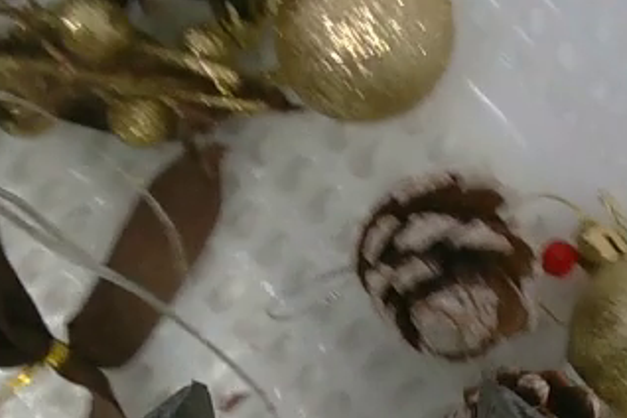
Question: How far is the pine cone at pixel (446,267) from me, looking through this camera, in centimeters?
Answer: 15.1 centimeters.

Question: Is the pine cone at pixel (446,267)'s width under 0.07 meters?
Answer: Yes.

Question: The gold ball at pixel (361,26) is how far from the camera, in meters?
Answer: Its depth is about 0.152 meters.

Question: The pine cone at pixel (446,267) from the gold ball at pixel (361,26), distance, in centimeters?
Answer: About 5.0 centimeters.

